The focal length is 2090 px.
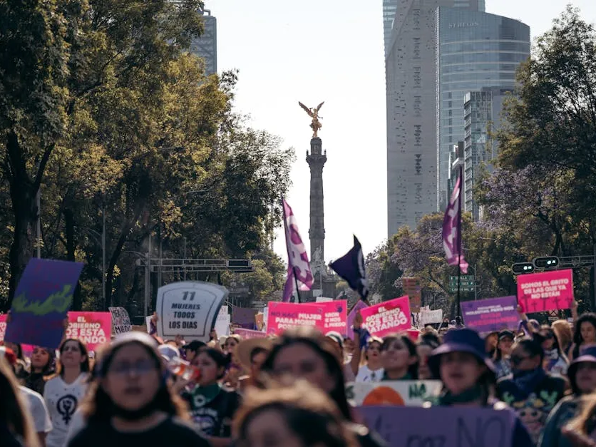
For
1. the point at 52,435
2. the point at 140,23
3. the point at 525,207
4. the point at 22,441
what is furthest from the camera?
the point at 525,207

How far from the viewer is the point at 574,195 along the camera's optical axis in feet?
217

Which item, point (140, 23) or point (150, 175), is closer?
point (140, 23)

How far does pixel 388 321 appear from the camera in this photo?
25.7m

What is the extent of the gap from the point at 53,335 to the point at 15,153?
24602mm

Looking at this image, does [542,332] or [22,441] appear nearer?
[22,441]

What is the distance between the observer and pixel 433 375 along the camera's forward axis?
13167 mm

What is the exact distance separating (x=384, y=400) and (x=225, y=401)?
1.42 meters

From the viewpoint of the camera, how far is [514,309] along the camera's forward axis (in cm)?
2792

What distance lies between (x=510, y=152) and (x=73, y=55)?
3041 cm

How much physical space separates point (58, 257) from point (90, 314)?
51.9 metres

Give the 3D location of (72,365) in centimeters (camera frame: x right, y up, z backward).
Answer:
(-158, -99, -1461)

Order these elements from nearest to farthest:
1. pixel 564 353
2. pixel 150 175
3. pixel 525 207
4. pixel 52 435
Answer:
pixel 52 435 < pixel 564 353 < pixel 150 175 < pixel 525 207

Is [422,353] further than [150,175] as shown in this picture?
No

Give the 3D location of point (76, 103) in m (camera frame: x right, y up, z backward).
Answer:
(-4.86, 2.64, -45.82)

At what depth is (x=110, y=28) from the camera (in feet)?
161

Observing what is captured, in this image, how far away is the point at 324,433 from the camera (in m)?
4.88

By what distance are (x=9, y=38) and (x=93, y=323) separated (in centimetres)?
1120

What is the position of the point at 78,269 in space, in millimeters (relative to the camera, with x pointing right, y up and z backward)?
(-1990, -419, -18892)

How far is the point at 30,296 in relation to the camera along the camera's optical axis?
18943mm

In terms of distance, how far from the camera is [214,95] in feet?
218

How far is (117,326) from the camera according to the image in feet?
161

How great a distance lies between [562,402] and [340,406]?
267 centimetres
